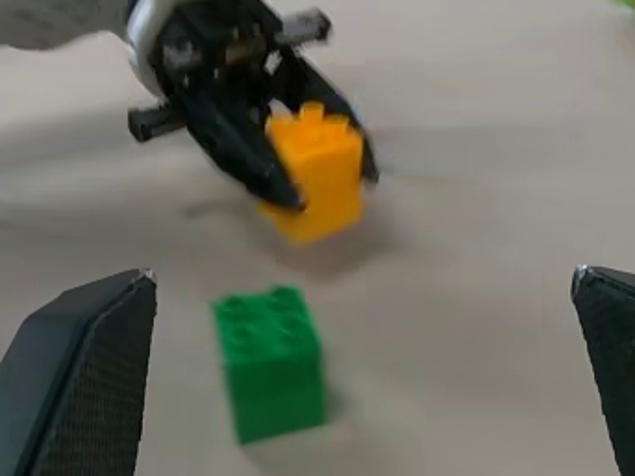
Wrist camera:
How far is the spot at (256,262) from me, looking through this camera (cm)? 31.2 cm.
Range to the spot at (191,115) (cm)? 31.8 cm.
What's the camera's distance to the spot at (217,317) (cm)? 22.9 cm.
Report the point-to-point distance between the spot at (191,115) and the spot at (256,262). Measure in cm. 7.0 cm.
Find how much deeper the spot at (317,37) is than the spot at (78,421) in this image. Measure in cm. 28.0 cm.
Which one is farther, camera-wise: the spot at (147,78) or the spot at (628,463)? The spot at (147,78).
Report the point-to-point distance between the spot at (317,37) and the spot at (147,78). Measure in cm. 8.3 cm.
